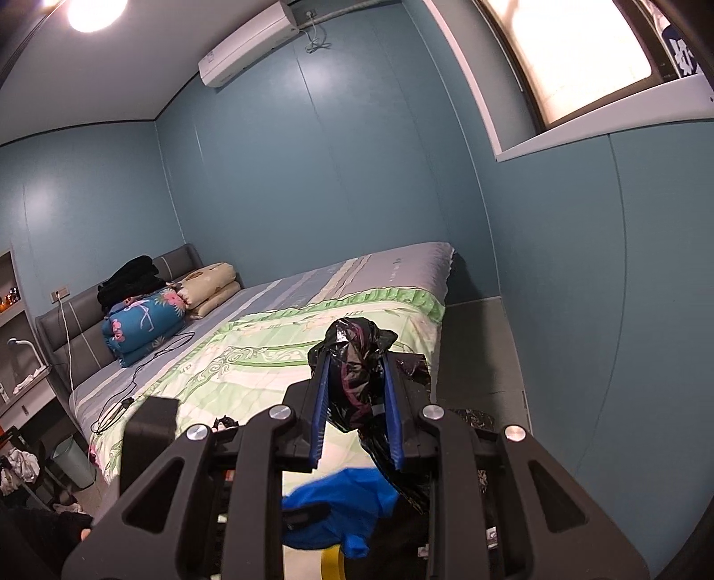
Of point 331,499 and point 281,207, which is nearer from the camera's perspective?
point 331,499

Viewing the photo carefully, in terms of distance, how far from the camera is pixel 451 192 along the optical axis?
152.3 centimetres

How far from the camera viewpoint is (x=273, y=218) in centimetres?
201.3

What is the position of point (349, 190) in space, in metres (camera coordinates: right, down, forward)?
(-0.048, -0.657, 1.739)

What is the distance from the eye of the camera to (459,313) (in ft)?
5.46

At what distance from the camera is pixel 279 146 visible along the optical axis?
69.21 inches

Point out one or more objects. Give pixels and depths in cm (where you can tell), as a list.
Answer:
- bed [268, 339]: 91.0 cm
- pale bin [74, 460]
- cable [134, 384]
- black bag [357, 379]: 11.8 cm
- blue glove [339, 504]: 16.5 cm

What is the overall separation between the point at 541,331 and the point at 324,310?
0.71m

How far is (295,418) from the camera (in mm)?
77

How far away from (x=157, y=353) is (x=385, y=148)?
1.91m

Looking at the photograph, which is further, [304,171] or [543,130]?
[304,171]

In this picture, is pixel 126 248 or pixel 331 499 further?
pixel 126 248

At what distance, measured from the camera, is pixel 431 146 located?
1.45 metres

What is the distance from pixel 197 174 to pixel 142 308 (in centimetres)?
140.7

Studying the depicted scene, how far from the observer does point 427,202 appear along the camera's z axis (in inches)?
62.98

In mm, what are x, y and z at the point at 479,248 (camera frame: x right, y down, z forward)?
(769, -260, 1597)

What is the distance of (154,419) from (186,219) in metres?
2.90

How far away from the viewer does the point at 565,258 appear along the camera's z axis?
35.4cm
